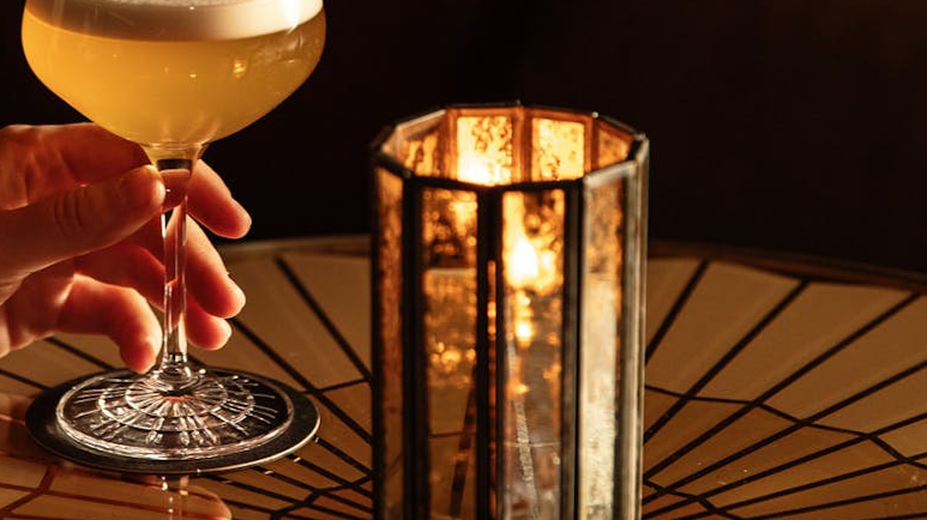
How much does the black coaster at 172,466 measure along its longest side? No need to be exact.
4 inches
